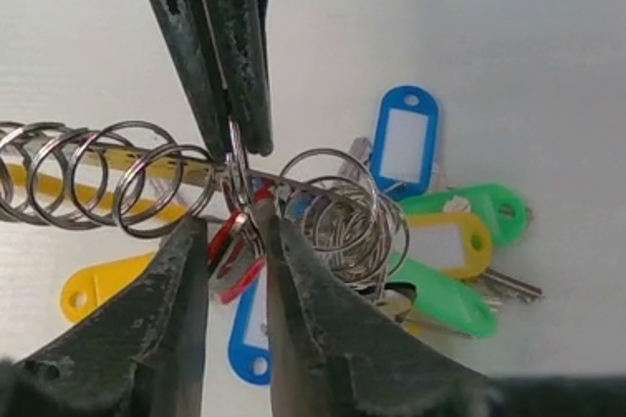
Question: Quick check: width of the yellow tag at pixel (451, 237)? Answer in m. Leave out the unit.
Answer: 0.027

